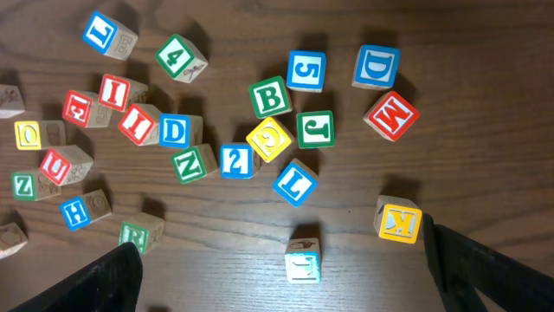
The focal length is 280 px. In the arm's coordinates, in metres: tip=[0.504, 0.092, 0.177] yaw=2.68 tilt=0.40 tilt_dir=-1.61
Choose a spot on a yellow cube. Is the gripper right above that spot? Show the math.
Yellow cube: pixel (270, 139)
Going straight down, the gripper lands at: (304, 183)
Error right in the image ≈ -0.030 m
Error up in the image ≈ 0.039 m
Image right, in the arm's axes = (cos(yaw), sin(yaw)) = (cos(2.68), sin(2.68)) = (-0.895, 0.445)
Image up, in the arm's axes = (-sin(yaw), cos(yaw)) = (-0.445, -0.895)
Move = error right × image right + error up × image up = -0.030 × (-0.895, 0.445) + 0.039 × (-0.445, -0.895) = (0.009, -0.048) m
Target = tip + move = (0.504, 0.092) + (0.009, -0.048) = (0.513, 0.044) m
Length of the move = √(0.009² + (-0.048)²) = 0.049 m
Lined up (within 0.02 m)? 0.049 ≥ 0.02, so no
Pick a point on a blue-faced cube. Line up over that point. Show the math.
Blue-faced cube: pixel (377, 60)
Going straight down, the gripper lands at: (304, 183)
Error right in the image ≈ 0.057 m
Error up in the image ≈ 0.102 m
Image right, in the arm's axes = (cos(yaw), sin(yaw)) = (cos(2.68), sin(2.68)) = (-0.895, 0.445)
Image up, in the arm's axes = (-sin(yaw), cos(yaw)) = (-0.445, -0.895)
Move = error right × image right + error up × image up = 0.057 × (-0.895, 0.445) + 0.102 × (-0.445, -0.895) = (-0.096, -0.066) m
Target = tip + move = (0.504, 0.092) + (-0.096, -0.066) = (0.408, 0.026) m
Length of the move = √((-0.096)² + (-0.066)²) = 0.116 m
Lined up to begin with (within 0.02 m)? 0.116 ≥ 0.02, so no
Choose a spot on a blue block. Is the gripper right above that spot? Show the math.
Blue block: pixel (99, 35)
Going straight down, the gripper lands at: (304, 183)
Error right in the image ≈ -0.194 m
Error up in the image ≈ 0.136 m
Image right, in the arm's axes = (cos(yaw), sin(yaw)) = (cos(2.68), sin(2.68)) = (-0.895, 0.445)
Image up, in the arm's axes = (-sin(yaw), cos(yaw)) = (-0.445, -0.895)
Move = error right × image right + error up × image up = -0.194 × (-0.895, 0.445) + 0.136 × (-0.445, -0.895) = (0.113, -0.208) m
Target = tip + move = (0.504, 0.092) + (0.113, -0.208) = (0.617, -0.116) m
Length of the move = √(0.113² + (-0.208)²) = 0.237 m
Lined up (within 0.02 m)? 0.237 ≥ 0.02, so no
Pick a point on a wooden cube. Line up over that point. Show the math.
Wooden cube: pixel (141, 232)
Going straight down, the gripper lands at: (304, 183)
Error right in the image ≈ -0.162 m
Error up in the image ≈ -0.055 m
Image right, in the arm's axes = (cos(yaw), sin(yaw)) = (cos(2.68), sin(2.68)) = (-0.895, 0.445)
Image up, in the arm's axes = (-sin(yaw), cos(yaw)) = (-0.445, -0.895)
Move = error right × image right + error up × image up = -0.162 × (-0.895, 0.445) + (-0.055) × (-0.445, -0.895) = (0.169, -0.023) m
Target = tip + move = (0.504, 0.092) + (0.169, -0.023) = (0.673, 0.069) m
Length of the move = √(0.169² + (-0.023)²) = 0.171 m
Lined up to begin with (within 0.02 m)? 0.171 ≥ 0.02, so no
